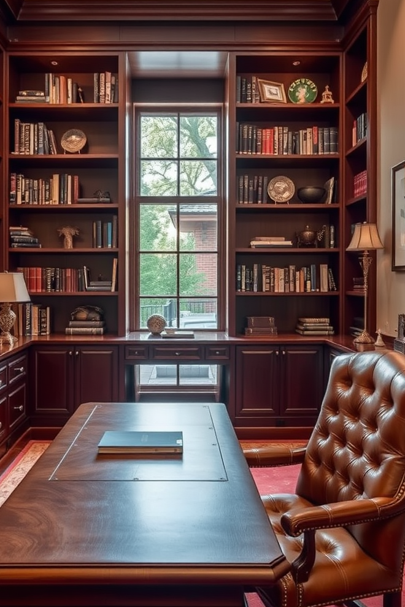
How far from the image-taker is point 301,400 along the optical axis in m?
4.28

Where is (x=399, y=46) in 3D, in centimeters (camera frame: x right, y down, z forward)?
(133, -173, 365)

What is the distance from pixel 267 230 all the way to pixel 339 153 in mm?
892

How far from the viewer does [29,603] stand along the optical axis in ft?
3.57

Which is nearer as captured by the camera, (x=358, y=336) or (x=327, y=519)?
(x=327, y=519)

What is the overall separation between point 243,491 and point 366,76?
3680 millimetres

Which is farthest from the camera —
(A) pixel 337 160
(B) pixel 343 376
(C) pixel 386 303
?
(A) pixel 337 160

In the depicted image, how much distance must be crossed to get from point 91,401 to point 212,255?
1772 millimetres

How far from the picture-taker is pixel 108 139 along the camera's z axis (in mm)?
4817

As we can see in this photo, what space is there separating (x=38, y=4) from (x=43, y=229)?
1.84m

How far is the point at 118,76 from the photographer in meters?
4.48

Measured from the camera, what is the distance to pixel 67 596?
1086 millimetres

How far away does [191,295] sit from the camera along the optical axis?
4986 mm

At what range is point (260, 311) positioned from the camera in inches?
191

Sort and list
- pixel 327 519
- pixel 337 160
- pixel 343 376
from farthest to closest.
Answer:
pixel 337 160 → pixel 343 376 → pixel 327 519

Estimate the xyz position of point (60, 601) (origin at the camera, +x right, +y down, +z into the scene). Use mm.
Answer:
(-304, 639, 1084)

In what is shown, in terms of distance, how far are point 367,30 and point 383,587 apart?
12.6 ft

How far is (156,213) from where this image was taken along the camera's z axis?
500 cm

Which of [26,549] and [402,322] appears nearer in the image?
[26,549]

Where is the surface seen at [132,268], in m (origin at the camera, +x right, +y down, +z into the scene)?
(-0.66, -0.33, 4.93)

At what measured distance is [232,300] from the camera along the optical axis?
4.53 m

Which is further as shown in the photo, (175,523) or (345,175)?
(345,175)

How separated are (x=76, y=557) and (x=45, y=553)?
0.24 feet
